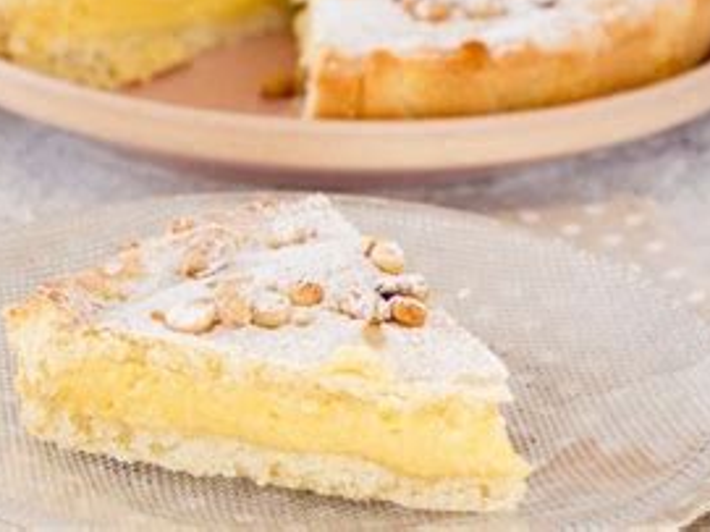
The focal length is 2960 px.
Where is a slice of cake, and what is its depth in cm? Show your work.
Location: (268, 365)
Edge pixels: (6, 313), (499, 407)
Size in the image = sqrt((499 - 6)^2 + (407 - 313)^2) = 502 px
Physical size: about 10.5 cm
Distance = focal length * physical size / size in the image = 2960 * 10.5 / 502 = 61.9 cm
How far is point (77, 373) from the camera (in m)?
0.620
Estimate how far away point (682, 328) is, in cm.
65.1
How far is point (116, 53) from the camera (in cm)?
83.9
